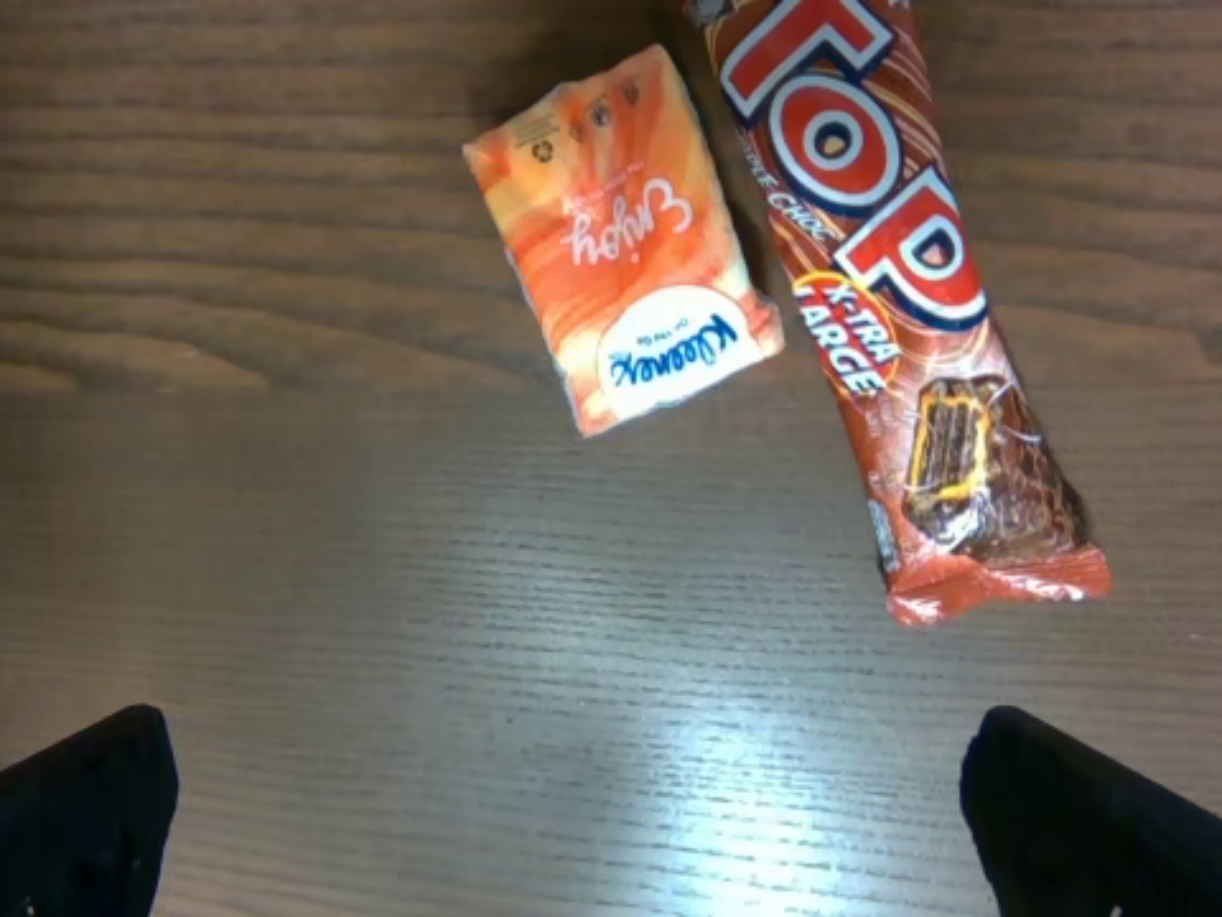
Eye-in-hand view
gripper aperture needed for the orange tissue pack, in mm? The orange tissue pack is approximately 48 mm in width.
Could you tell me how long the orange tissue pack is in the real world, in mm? In real life, the orange tissue pack is about 75 mm long.
